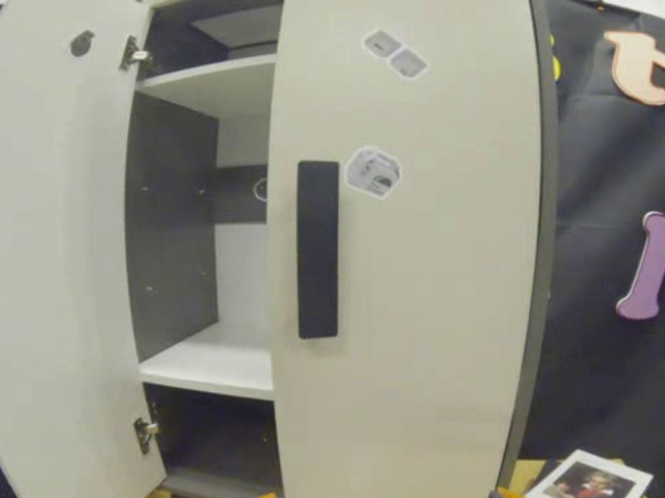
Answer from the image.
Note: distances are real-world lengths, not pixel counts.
the point at <312, 140> → the point at <168, 456> length	57 centimeters
deeper of the point at <168, 456> and the point at <245, 229>	the point at <245, 229>
sensor-to-point at <312, 140> distance	35 centimeters
the point at <180, 328> distance from viewpoint	65 centimeters
camera distance the point at <253, 358> minus the point at <456, 93>	22 centimeters
estimated depth of the point at <245, 344>	65 centimeters
the point at <456, 93> → the point at <245, 229> length	50 centimeters
